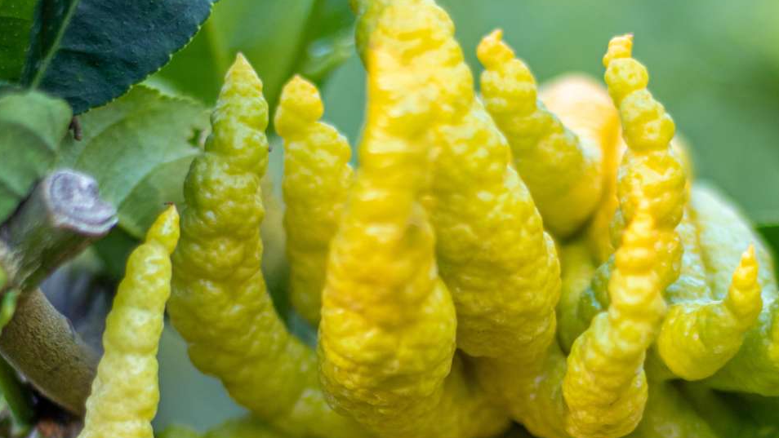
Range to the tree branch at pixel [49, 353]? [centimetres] 26.4
